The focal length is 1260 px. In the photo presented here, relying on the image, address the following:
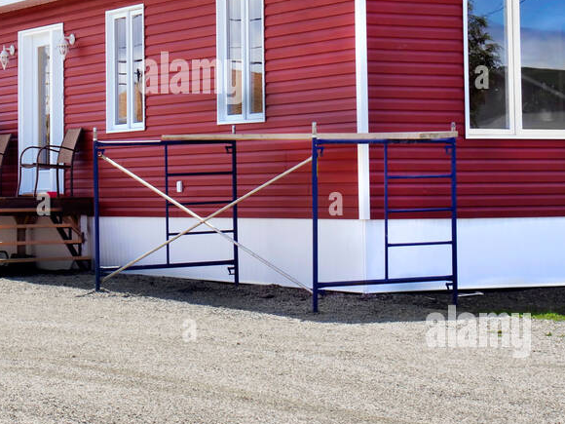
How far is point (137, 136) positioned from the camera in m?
15.4

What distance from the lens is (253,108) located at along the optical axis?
45.3 feet

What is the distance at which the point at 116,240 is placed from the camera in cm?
1589

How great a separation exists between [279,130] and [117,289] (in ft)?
8.10

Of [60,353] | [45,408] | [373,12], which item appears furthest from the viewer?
[373,12]

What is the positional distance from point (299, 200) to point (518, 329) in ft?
11.2

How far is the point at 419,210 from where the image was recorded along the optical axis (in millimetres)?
12557

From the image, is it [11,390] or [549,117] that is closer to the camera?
[11,390]

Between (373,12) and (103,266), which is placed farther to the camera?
(103,266)

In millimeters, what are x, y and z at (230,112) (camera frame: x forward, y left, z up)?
(14069, 580, 1107)

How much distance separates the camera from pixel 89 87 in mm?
16241

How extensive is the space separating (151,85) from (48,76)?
2.81 meters

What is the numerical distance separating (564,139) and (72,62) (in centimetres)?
664

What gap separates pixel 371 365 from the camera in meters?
8.57

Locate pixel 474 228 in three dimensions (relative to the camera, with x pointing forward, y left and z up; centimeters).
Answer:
(1287, -192, -16)

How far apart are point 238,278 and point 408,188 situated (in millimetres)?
2570

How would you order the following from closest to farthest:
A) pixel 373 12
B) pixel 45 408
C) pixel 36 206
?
pixel 45 408, pixel 373 12, pixel 36 206

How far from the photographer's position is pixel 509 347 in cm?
949

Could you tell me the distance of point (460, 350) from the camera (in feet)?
30.6

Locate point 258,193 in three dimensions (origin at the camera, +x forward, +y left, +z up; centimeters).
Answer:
(1380, 26, 20)

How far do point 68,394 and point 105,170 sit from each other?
29.4ft

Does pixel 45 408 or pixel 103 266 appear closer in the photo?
pixel 45 408

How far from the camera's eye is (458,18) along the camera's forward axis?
42.2ft
